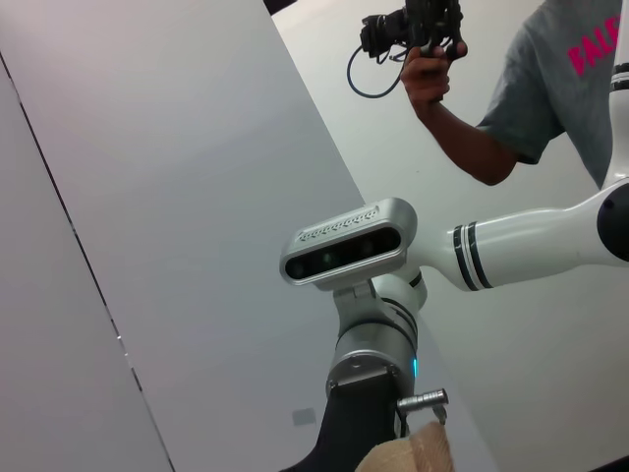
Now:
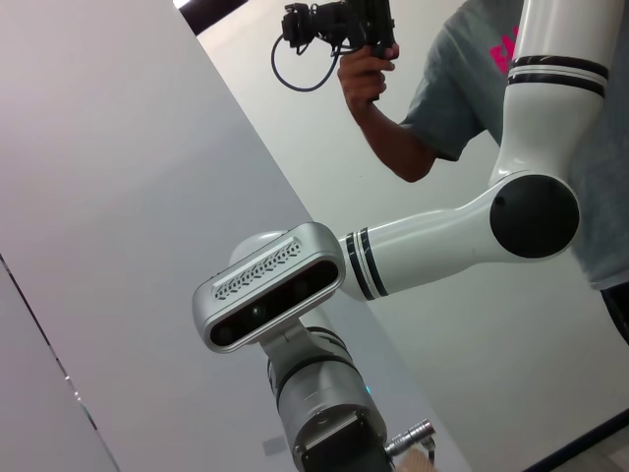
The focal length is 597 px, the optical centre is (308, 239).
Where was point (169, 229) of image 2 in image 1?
[225, 197]
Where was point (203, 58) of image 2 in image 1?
[276, 37]
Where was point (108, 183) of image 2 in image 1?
[172, 147]
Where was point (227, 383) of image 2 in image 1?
[264, 351]
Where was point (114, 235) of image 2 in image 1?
[172, 197]
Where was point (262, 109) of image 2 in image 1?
[325, 96]
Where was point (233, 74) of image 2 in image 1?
[300, 58]
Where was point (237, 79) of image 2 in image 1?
[303, 64]
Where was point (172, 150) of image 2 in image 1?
[236, 122]
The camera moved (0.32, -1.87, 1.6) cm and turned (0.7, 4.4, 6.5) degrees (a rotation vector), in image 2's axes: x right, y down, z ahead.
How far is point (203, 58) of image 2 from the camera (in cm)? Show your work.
Same point in image 1: (276, 37)
Lens distortion: small
Corrected for the turn = (276, 37) rotated by (-0.7, -4.4, -6.5) degrees = (208, 51)
Shift in y = 51 − 58 = -7 px, too small to triangulate
Depth by eye ≈ 89.2 cm
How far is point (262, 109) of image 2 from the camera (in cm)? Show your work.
Same point in image 1: (325, 96)
Lens distortion: small
Corrected for the turn = (325, 96) rotated by (-0.7, -4.4, -6.5) degrees = (263, 105)
Shift in y = 105 − 109 = -4 px, too small to triangulate
Depth by eye ≈ 247.1 cm
